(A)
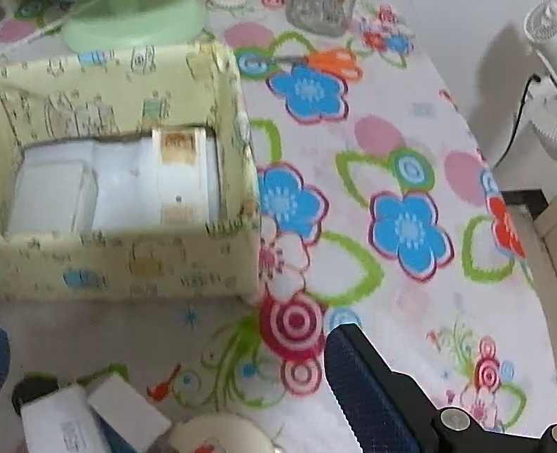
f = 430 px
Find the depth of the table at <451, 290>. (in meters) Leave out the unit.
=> 0.335
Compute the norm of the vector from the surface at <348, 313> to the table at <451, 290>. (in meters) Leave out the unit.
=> 0.096
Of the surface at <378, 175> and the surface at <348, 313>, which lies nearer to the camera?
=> surface at <348, 313>
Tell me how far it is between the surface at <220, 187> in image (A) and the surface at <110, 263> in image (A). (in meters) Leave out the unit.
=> 0.123
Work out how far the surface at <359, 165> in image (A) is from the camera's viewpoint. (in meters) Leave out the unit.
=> 0.384
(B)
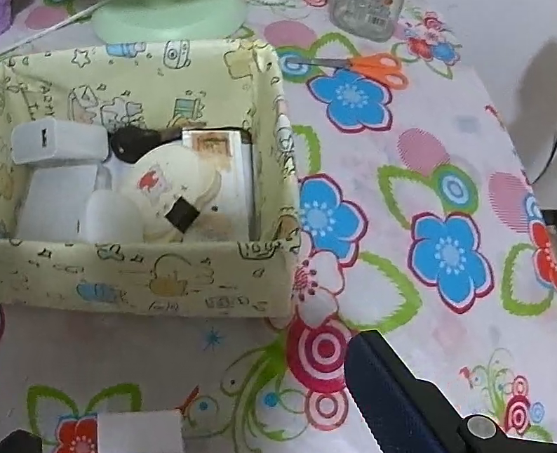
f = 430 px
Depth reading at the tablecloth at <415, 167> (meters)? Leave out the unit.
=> 0.365
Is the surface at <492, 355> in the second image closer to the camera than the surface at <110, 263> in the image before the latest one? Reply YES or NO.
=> NO.
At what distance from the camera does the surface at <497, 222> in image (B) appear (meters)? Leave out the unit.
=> 0.350
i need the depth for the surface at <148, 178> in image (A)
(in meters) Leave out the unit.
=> 0.335
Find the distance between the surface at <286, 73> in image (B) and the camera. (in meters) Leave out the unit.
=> 0.403
